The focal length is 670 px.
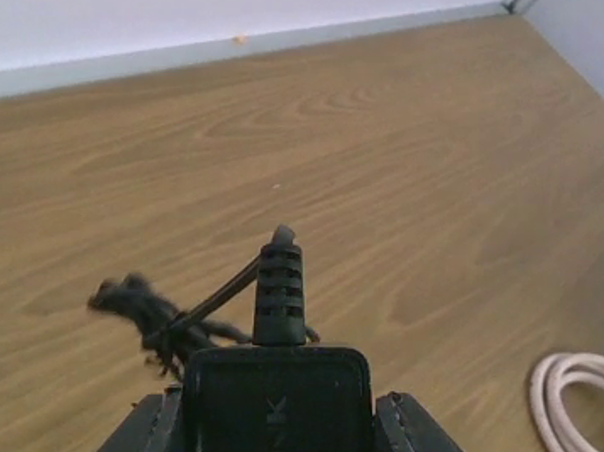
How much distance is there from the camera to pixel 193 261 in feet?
1.224

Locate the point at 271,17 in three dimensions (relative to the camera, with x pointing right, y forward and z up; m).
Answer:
(-0.025, 0.532, 0.169)

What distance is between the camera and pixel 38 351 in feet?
0.984

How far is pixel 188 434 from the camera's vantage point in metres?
0.091

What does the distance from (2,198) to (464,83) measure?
1.576ft

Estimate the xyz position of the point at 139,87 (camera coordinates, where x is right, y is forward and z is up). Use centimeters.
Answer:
(-10.8, 43.3, 9.2)

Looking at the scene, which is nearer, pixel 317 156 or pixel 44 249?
pixel 44 249

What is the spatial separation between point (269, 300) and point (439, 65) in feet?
1.985

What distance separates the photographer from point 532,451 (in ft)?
1.378

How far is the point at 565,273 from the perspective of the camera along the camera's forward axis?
0.557 metres

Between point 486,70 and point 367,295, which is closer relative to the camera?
point 367,295

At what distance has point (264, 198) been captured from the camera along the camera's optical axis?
430 mm

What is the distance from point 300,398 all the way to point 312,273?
321mm

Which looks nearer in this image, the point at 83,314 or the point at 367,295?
the point at 83,314

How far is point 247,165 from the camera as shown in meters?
0.441

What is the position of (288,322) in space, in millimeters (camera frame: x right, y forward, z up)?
(-2, 101, -15)

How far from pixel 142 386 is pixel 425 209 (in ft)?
0.900

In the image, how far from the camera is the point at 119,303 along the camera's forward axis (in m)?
0.334

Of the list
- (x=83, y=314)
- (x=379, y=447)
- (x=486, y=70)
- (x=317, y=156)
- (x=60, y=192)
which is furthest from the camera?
(x=486, y=70)

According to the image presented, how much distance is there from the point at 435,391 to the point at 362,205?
13.9cm

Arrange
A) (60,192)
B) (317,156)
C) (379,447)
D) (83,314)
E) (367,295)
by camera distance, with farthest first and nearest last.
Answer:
(317,156) > (367,295) > (60,192) > (83,314) > (379,447)

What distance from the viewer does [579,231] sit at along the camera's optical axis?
0.610m

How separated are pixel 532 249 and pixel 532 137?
6.60 inches
